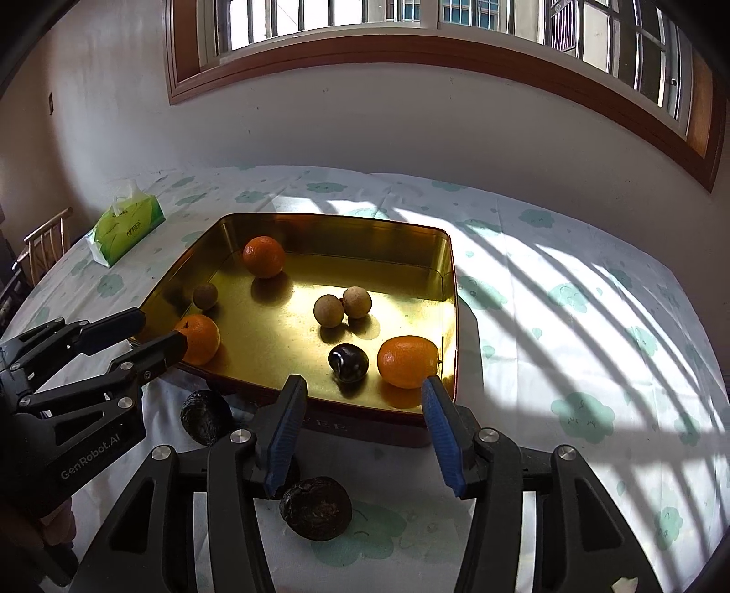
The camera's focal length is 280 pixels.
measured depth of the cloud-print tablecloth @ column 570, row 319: 22.8 cm
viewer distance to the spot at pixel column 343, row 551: 11.3 cm
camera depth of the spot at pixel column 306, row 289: 25.5 cm
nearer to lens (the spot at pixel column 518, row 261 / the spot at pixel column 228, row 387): the spot at pixel column 228, row 387
